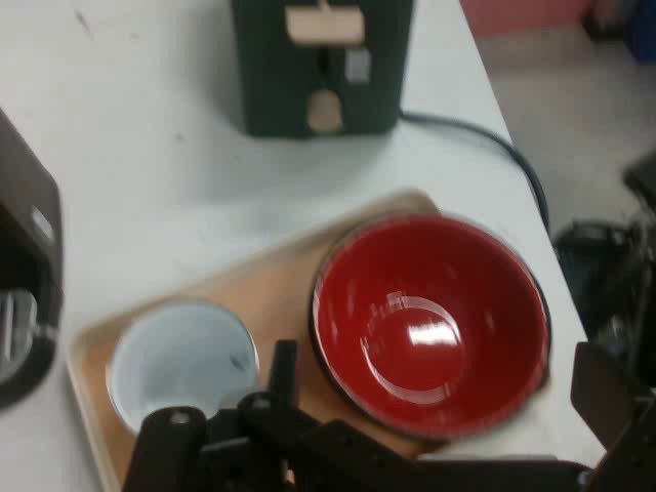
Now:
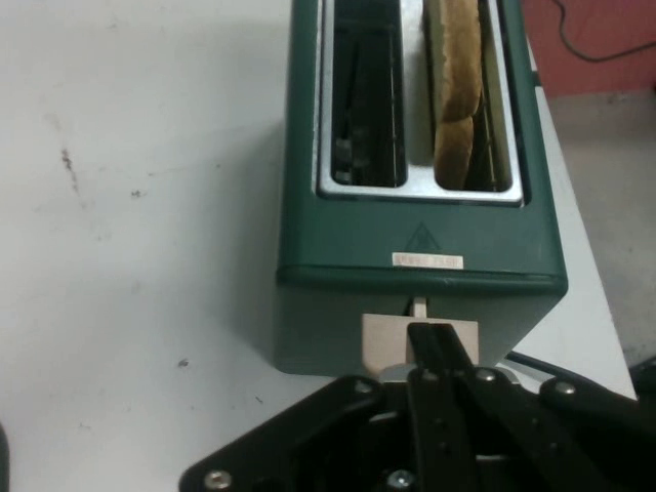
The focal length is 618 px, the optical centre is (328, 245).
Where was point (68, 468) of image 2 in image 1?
[102, 200]
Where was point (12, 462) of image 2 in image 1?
[61, 198]
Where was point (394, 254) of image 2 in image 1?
out of view
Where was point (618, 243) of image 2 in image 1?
[556, 148]
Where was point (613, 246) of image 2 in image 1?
[552, 151]
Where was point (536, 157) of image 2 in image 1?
out of view
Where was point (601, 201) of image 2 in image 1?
[540, 116]
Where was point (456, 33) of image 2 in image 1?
out of view
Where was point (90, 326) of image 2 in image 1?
[110, 118]
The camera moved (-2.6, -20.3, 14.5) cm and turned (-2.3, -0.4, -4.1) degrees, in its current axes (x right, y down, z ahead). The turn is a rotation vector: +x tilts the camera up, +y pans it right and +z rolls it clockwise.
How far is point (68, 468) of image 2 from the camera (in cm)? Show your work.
Same point in image 1: (102, 200)
Lens distortion: small
With the camera's turn undone = (102, 200) rotated by (2.3, 0.4, 4.1) degrees = (111, 159)
Disparity in y = 159 - 468 = -309 px
Pixels from centre = 159 - 245 = -86 px
Depth = (focal length * move down - pixels from centre * move ahead) / disparity = (618 * (-20.3) - (-86) * 14.5) / (-309) = (-12545.4 - (-1247)) / (-309) = -11298.4 / (-309) = 36.6 cm
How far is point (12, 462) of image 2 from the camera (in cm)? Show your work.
Same point in image 1: (61, 198)
Lens distortion: small
With the camera's turn undone = (61, 198) rotated by (2.3, 0.4, 4.1) degrees = (70, 154)
Disparity in y = 154 - 462 = -308 px
Pixels from centre = 154 - 245 = -91 px
Depth = (focal length * move down - pixels from centre * move ahead) / disparity = (618 * (-20.3) - (-91) * 14.5) / (-308) = (-12545.4 - (-1319.5)) / (-308) = -11225.9 / (-308) = 36.4 cm
